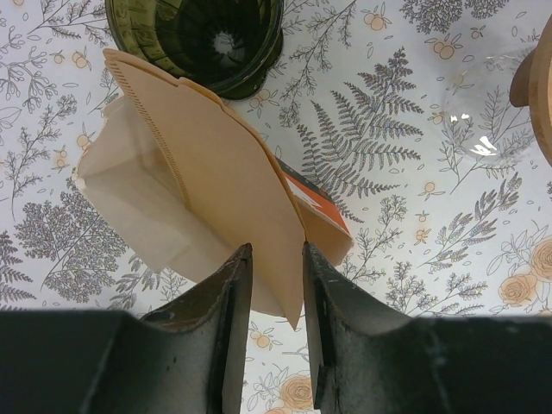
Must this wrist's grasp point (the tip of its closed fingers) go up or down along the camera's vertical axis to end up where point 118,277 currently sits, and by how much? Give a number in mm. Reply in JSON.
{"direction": "down", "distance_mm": 46}

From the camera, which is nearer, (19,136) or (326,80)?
(326,80)

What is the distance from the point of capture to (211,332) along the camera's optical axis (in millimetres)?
64

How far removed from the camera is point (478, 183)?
0.284 meters

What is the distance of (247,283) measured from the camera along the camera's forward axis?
12.7 centimetres

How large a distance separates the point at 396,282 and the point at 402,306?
2.4 centimetres

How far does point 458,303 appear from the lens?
0.304m

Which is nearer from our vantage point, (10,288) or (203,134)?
(203,134)

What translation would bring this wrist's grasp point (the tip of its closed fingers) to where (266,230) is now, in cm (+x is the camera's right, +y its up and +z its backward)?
(-0.5, 0.9, -0.6)

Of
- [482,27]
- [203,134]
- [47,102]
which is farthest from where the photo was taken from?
[47,102]

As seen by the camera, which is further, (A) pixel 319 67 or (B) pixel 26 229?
(B) pixel 26 229

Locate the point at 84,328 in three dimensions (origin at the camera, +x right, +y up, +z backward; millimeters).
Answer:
(-19, -12, -33)

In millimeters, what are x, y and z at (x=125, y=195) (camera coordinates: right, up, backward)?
(-77, 6, -166)

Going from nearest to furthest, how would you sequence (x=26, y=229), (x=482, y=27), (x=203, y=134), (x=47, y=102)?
(x=203, y=134) < (x=482, y=27) < (x=47, y=102) < (x=26, y=229)

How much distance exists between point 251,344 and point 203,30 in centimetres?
27.8

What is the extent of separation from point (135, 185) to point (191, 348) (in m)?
0.137

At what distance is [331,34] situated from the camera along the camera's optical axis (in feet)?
0.885

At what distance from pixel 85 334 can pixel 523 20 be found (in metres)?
0.346

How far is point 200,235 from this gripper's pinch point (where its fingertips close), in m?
0.047

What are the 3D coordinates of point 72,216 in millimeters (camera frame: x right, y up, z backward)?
(-194, -7, -311)

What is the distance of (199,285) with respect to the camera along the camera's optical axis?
0.321 ft

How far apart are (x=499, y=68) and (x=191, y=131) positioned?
259mm

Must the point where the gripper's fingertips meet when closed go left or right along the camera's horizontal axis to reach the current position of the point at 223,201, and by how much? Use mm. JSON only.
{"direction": "left", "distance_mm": 25}

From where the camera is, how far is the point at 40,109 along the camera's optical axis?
29.5 centimetres

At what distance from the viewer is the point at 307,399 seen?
33.0 cm

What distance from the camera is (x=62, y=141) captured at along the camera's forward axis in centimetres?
29.9

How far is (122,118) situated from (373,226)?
21.6 centimetres
